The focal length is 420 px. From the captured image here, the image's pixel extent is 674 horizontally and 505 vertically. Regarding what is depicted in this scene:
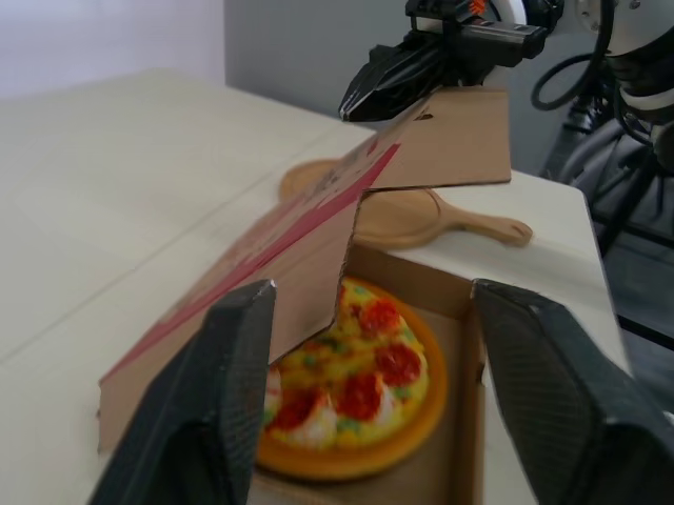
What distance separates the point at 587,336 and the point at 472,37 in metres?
0.192

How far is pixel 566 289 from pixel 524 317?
38.9cm

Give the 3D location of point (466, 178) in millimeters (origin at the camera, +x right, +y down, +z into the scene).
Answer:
(37, -22, 122)

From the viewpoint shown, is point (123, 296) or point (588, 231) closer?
point (123, 296)

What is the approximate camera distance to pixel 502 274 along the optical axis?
0.416 meters

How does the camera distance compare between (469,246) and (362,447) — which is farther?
(469,246)

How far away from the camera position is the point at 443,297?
0.329m

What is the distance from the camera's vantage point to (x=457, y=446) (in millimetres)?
239

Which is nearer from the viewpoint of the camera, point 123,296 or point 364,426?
point 364,426

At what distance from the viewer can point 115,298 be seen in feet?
1.018

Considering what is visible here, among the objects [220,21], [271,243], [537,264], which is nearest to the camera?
[271,243]

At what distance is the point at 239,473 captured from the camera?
0.068 metres

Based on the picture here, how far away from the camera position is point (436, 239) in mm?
450

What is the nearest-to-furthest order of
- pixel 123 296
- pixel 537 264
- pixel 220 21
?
1. pixel 123 296
2. pixel 537 264
3. pixel 220 21

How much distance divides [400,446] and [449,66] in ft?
0.688

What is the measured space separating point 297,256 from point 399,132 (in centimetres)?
7.3

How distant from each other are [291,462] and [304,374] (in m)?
0.057

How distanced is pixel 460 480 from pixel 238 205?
1.101 ft

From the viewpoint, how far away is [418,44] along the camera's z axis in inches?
8.94

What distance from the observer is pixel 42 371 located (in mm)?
251

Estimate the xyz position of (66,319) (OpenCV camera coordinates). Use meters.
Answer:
(-0.190, 0.046, 0.287)

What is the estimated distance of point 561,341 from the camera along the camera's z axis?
6.8cm

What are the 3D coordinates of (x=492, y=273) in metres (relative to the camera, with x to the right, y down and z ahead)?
(0.153, 0.019, 0.415)
